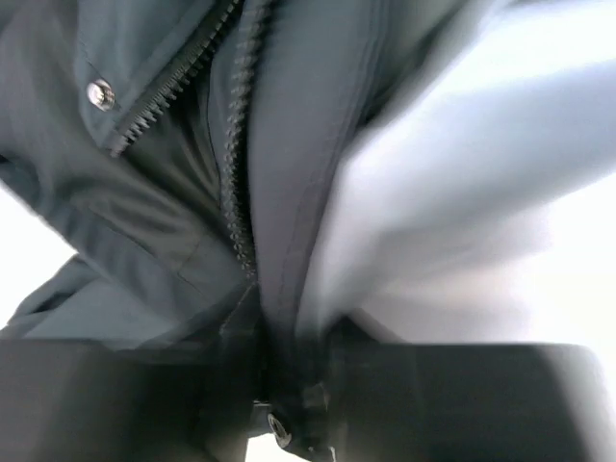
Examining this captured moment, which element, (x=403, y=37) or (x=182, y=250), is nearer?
(x=403, y=37)

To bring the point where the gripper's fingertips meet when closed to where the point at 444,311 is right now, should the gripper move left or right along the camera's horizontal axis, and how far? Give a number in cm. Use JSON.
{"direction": "right", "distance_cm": 4.9}

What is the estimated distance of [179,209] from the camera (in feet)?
0.508

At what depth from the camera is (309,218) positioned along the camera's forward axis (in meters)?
0.089

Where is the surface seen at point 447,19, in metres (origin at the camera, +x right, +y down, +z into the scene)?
(0.032, -0.050, 0.085)

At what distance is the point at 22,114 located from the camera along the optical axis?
0.592ft

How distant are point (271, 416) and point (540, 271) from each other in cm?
8.4

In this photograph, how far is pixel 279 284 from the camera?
0.095 metres

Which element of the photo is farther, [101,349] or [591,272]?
[591,272]

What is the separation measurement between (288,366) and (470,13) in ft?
0.309

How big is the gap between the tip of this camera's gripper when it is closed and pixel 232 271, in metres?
0.024

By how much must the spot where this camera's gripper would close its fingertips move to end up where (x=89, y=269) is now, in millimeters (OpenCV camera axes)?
(-103, 0, 38)

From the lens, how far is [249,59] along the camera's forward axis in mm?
95

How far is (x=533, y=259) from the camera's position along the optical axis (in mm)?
104

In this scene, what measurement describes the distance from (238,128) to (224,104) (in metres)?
0.027

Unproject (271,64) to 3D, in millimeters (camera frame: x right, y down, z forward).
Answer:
(-9, -43, 92)

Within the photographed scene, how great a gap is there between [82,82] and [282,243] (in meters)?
0.108

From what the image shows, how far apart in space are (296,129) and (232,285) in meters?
0.080

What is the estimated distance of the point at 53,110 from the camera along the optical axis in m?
0.169

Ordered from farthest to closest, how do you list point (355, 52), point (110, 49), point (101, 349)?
1. point (110, 49)
2. point (355, 52)
3. point (101, 349)

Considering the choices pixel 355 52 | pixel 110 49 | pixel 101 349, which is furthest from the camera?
pixel 110 49

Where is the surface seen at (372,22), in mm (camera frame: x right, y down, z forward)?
(14, -46, 80)

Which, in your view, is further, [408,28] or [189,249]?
[189,249]

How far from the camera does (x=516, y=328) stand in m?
0.108

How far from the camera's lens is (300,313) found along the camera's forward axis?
9.3 centimetres

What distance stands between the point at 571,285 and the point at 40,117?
0.723 ft

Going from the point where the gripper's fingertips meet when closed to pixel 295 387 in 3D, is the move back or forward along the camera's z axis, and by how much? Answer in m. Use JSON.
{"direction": "back", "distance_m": 0.054}
